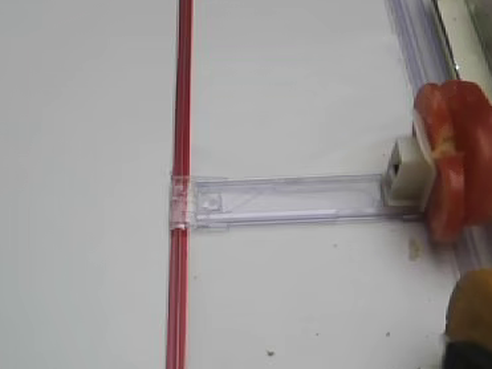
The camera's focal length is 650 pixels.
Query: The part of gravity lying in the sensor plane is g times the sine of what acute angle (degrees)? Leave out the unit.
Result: 38
